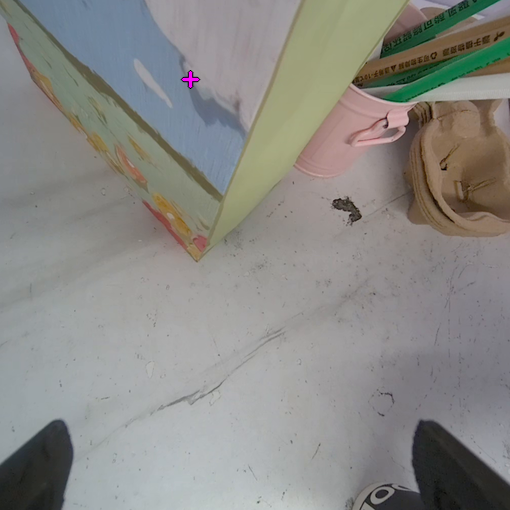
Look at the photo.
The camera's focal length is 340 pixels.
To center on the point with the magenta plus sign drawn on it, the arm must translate left.
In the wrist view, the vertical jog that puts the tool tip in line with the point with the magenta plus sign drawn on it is 8.4 cm up.
